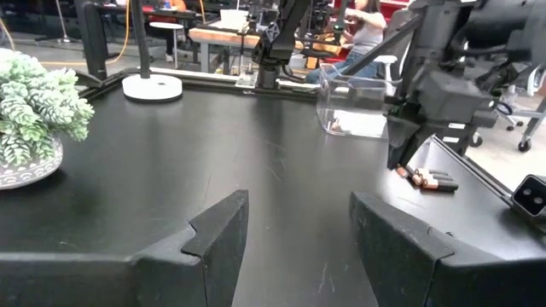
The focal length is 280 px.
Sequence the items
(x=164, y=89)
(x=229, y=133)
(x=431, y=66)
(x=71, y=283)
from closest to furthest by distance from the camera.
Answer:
(x=71, y=283)
(x=431, y=66)
(x=229, y=133)
(x=164, y=89)

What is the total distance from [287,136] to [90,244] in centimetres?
42.6

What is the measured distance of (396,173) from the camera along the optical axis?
53.1 cm

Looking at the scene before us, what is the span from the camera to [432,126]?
1.124ft

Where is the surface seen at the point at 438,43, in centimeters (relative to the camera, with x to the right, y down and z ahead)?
(18.5, -13.0, 31.1)

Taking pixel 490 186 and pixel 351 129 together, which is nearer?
pixel 490 186

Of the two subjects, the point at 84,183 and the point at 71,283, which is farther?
the point at 84,183

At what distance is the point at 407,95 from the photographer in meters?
0.341

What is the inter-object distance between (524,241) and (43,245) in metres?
0.618

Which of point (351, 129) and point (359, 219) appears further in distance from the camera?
point (351, 129)

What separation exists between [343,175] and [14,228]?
0.478m

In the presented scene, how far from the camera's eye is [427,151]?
2.069 feet

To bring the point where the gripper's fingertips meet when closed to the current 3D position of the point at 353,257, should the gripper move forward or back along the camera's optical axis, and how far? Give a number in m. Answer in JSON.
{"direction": "forward", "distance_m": 0.231}

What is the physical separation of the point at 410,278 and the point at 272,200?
0.362 m

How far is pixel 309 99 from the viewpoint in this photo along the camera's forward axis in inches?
35.70

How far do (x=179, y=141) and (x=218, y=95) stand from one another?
342mm

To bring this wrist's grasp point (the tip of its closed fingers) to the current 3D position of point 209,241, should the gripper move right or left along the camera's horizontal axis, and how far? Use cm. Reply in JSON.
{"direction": "left", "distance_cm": 2.6}

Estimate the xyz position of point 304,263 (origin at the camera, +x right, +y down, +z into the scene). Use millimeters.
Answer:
(34, 125, 326)

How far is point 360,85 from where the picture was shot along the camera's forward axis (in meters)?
0.617

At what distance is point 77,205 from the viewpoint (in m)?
0.373

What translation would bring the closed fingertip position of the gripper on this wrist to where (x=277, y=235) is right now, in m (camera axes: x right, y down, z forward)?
(-0.008, 0.083, 0.252)

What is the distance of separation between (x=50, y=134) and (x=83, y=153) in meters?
0.141

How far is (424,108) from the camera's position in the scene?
1.076ft

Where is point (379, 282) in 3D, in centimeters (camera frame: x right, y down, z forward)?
(3.1, 3.8, 8.3)

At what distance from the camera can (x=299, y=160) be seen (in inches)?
21.37

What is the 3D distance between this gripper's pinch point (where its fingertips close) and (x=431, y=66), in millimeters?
298

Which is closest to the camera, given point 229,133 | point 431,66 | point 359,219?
point 359,219
